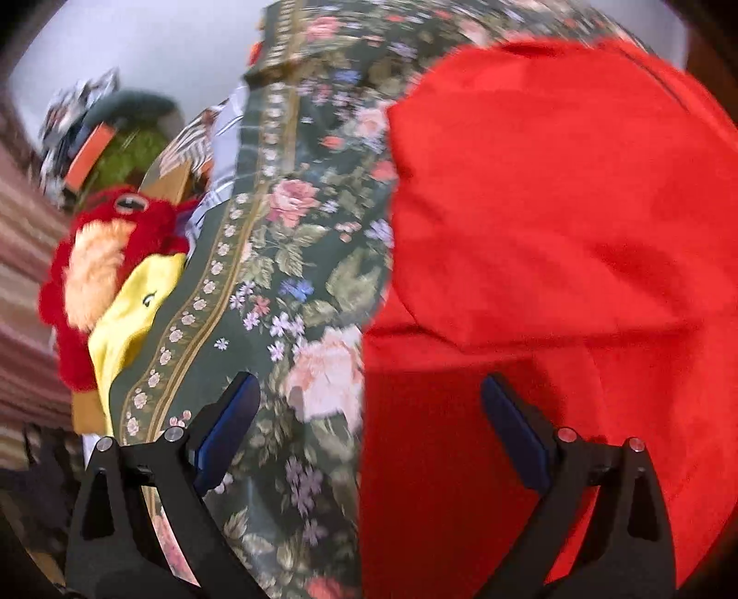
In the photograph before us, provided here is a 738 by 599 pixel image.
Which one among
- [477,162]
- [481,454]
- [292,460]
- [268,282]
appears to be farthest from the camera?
[268,282]

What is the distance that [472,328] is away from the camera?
120mm

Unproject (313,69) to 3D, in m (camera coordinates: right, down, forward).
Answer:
(-0.060, -0.242, 0.225)

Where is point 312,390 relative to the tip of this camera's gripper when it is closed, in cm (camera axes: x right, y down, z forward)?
(-3.0, 1.4, 1.0)

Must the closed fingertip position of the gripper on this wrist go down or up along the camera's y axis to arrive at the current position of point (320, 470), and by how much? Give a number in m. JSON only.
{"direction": "down", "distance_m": 0.044}

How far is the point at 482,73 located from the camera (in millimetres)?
161

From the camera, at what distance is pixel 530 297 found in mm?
113

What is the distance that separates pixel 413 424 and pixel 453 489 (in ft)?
0.11

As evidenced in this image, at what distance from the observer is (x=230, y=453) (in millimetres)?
76

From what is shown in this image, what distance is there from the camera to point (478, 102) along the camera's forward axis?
0.517ft

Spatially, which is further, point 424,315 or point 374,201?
point 374,201

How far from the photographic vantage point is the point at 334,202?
0.733 ft

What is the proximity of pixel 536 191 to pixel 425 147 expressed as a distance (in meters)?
0.08

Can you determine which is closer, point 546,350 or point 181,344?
point 546,350

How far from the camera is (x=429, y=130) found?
0.560ft

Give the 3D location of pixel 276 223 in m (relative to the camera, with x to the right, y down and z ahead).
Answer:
(-0.078, -0.062, 0.221)

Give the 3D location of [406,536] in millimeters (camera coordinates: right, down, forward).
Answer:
(15, 97, 83)

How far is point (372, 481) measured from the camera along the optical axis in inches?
3.90

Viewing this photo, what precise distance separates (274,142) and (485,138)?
8.10 inches

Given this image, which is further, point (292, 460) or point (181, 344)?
point (181, 344)

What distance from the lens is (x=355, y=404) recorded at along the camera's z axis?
0.13m

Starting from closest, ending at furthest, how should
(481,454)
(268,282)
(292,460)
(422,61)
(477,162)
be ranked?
(481,454) → (292,460) → (477,162) → (268,282) → (422,61)

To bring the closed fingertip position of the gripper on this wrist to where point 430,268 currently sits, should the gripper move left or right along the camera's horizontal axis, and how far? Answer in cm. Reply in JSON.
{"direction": "right", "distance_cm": 3.0}

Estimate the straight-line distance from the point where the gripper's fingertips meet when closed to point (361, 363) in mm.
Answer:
9

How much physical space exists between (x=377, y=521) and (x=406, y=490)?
0.02 meters

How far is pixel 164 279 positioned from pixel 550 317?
0.980 feet

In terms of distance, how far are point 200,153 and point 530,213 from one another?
2.441 feet
